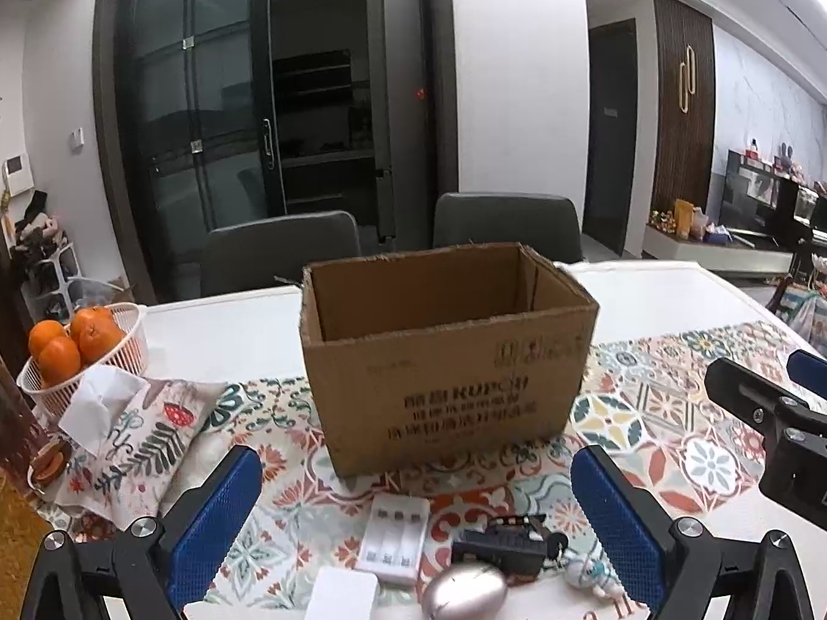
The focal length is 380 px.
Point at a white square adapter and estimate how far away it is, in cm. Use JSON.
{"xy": [339, 604], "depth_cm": 20.5}
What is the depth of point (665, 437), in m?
0.334
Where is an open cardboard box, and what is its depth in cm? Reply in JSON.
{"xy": [446, 354], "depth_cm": 26.2}
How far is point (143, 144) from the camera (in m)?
1.171
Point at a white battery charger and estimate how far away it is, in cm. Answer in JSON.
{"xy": [394, 538], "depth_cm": 26.5}
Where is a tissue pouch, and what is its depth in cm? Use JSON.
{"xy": [128, 433], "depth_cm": 27.9}
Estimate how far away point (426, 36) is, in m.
1.173
